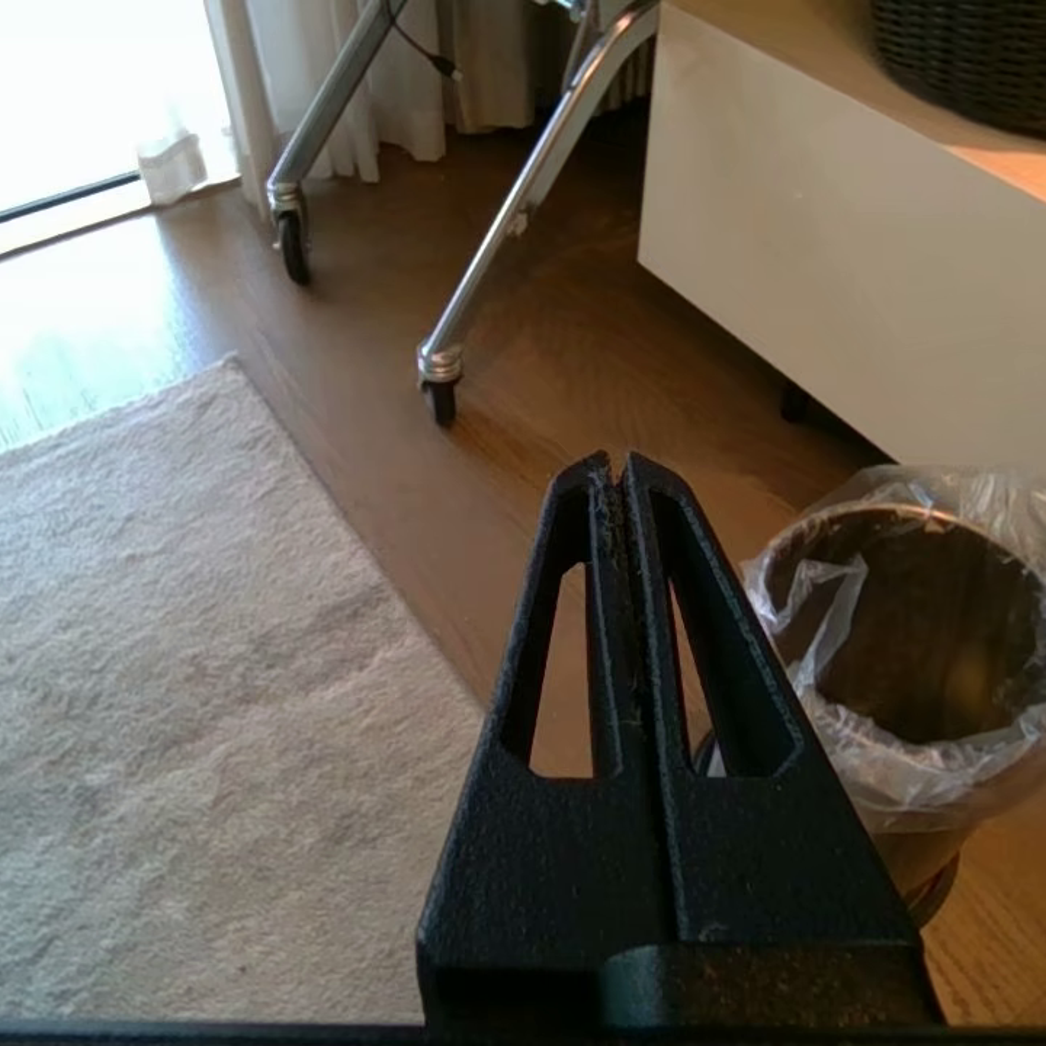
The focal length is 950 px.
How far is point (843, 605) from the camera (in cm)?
56.2
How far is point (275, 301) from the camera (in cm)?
131.4
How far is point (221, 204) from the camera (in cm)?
148.9
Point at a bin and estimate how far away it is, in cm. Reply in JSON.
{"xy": [936, 638], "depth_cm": 69.1}
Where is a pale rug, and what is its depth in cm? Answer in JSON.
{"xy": [12, 699], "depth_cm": 90.3}
